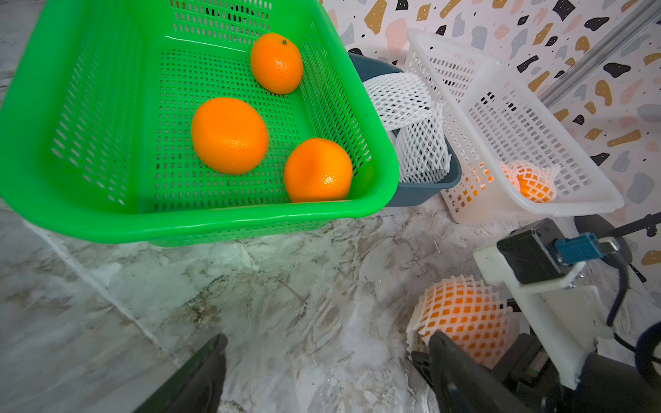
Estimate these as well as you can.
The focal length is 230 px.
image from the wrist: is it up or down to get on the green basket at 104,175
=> up
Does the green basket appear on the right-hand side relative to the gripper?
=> No
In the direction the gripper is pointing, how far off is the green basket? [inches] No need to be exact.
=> 5
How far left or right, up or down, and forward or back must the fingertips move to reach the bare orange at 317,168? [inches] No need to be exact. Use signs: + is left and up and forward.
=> +0, +1, +6
